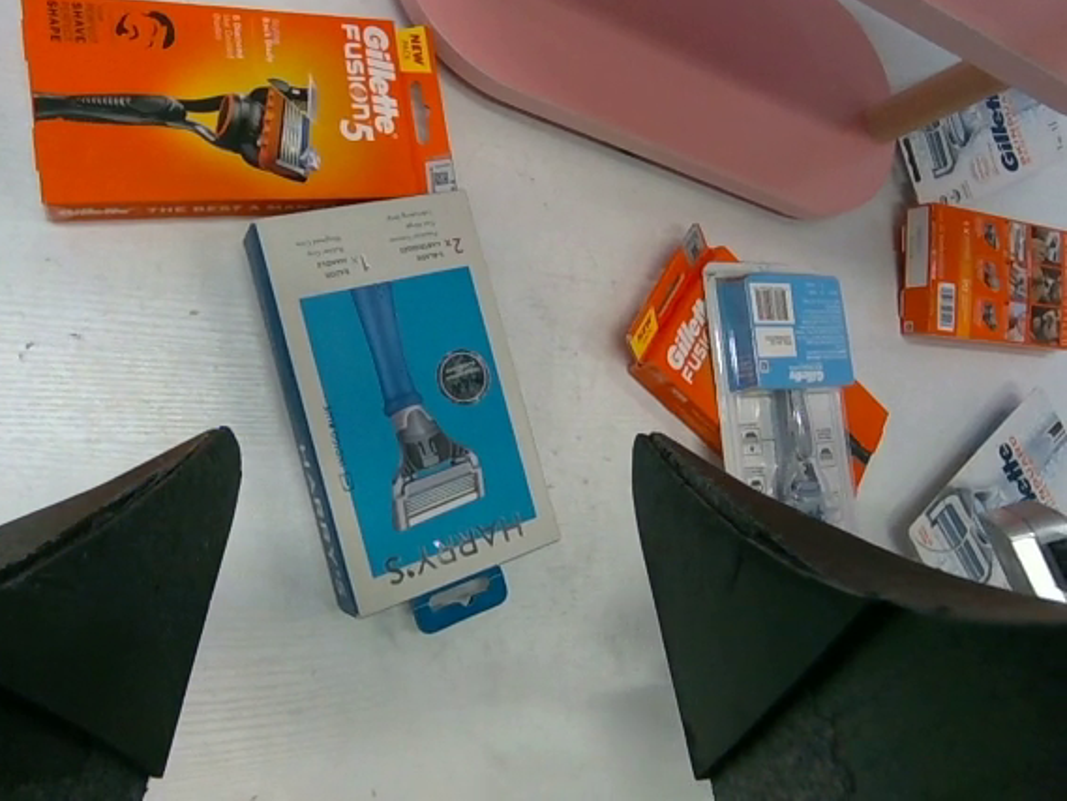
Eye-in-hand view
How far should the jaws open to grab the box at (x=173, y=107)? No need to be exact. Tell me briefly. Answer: Something like 4 in.
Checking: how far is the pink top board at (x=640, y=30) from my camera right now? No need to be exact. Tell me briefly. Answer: Approximately 18 in.
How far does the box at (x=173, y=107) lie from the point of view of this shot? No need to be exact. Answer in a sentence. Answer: The camera is 13 in from the box at (x=173, y=107).
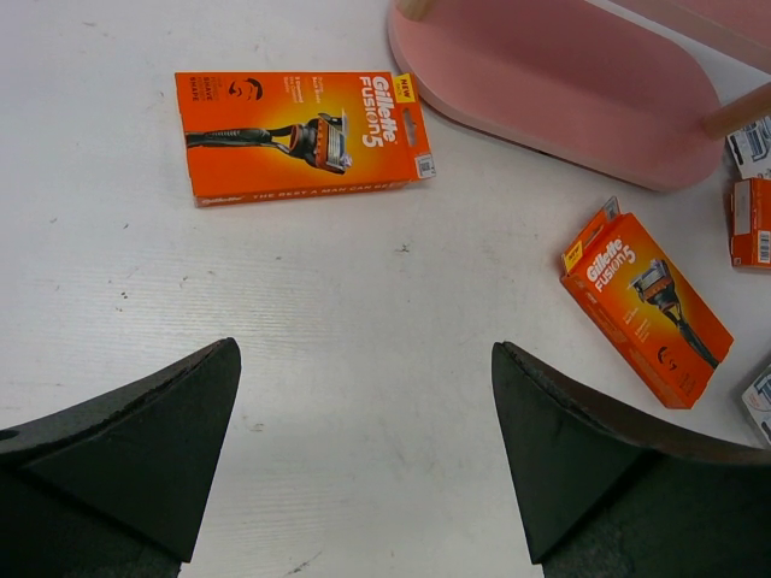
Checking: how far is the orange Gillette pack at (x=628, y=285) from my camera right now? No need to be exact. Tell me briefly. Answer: Approximately 18 in.
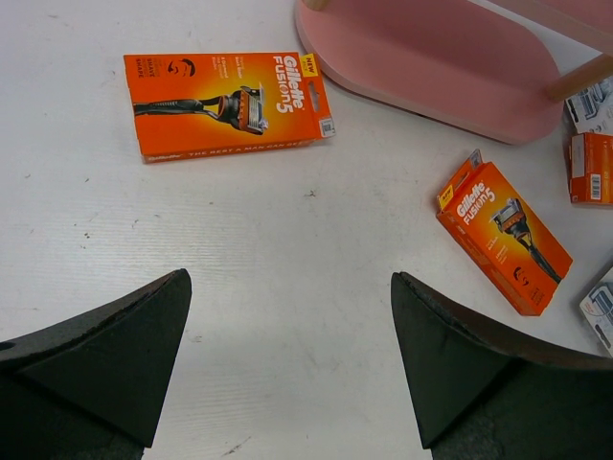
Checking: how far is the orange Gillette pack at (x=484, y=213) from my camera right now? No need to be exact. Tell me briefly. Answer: Approximately 18 in.
